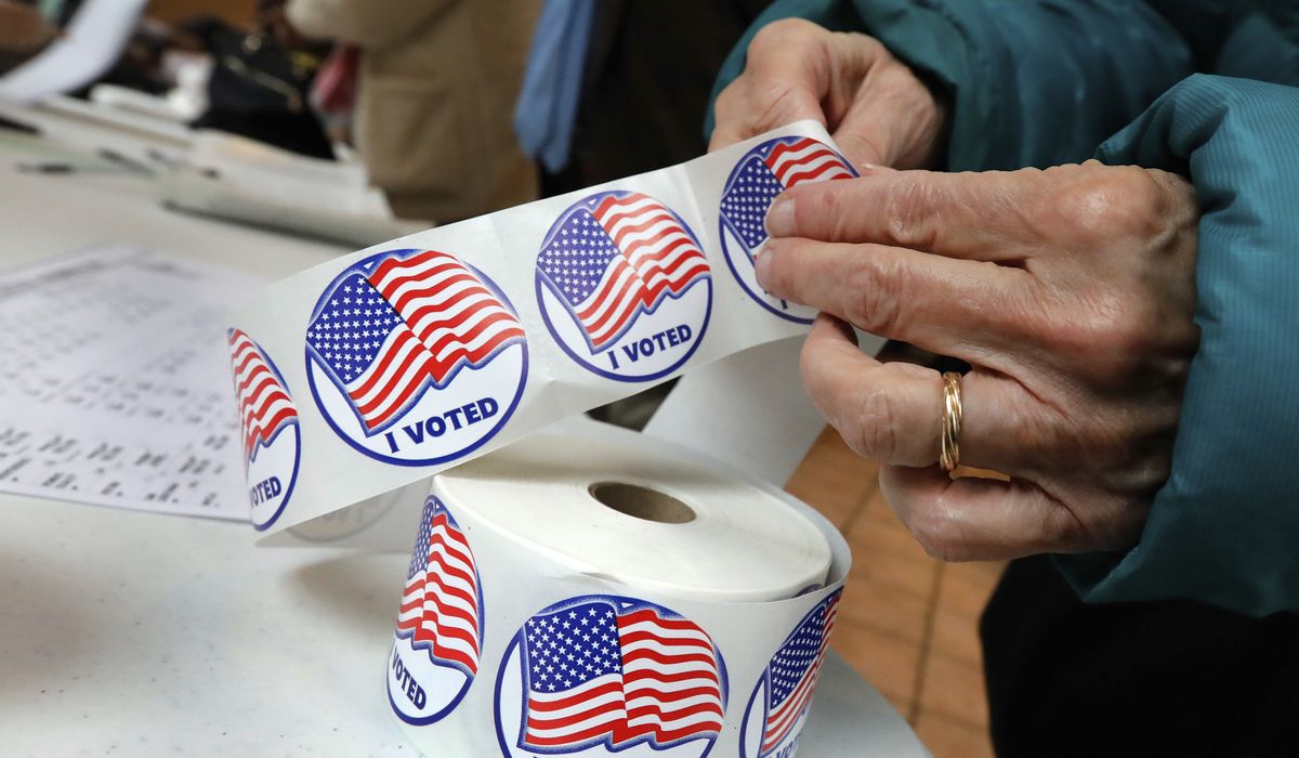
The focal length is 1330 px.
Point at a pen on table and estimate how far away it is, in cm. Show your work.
Pixel: (71, 169)
Edge pixels: (18, 168), (138, 172)
Span in pixels = √((138 - 18)² + (172 - 168)²) = 120 px
Actual span ≈ 13.0 cm
Depth = focal length · actual span / span in pixels = 1330 · 13.0 / 120 = 144.1 cm
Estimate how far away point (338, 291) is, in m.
0.57
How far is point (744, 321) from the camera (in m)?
0.65
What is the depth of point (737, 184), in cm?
65.7
